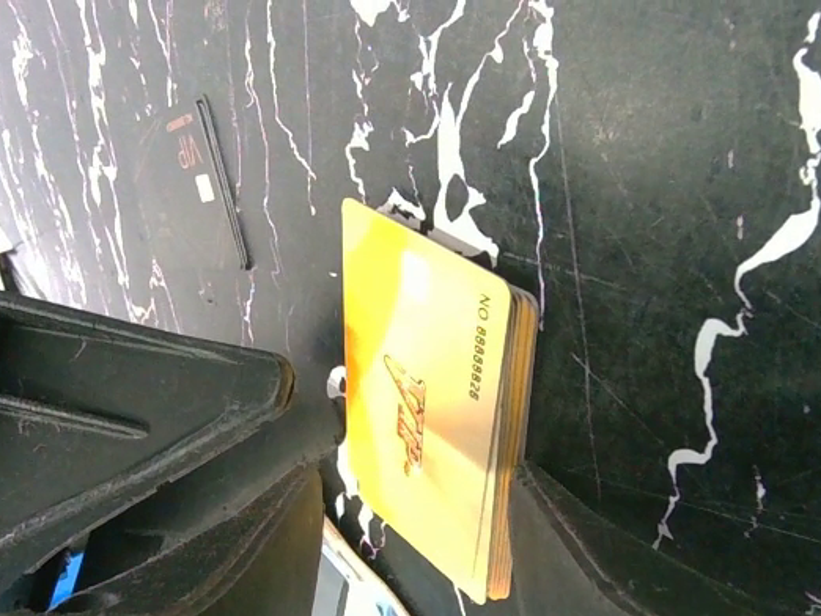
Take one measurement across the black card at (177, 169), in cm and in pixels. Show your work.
True span ≈ 5.5 cm
Edges: (162, 113), (204, 269)
Span in the image = √((204 − 162)² + (269 − 113)²) = 162 px
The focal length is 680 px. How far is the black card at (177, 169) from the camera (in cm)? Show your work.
Distance = focal length × true span ÷ span in the image = 680 × 5.5 ÷ 162 = 23.1 cm
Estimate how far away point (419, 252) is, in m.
0.144
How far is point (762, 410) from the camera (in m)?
0.102
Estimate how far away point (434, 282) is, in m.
0.142
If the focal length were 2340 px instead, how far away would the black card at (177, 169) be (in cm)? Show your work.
Distance = focal length × true span ÷ span in the image = 2340 × 5.5 ÷ 162 = 79.4 cm
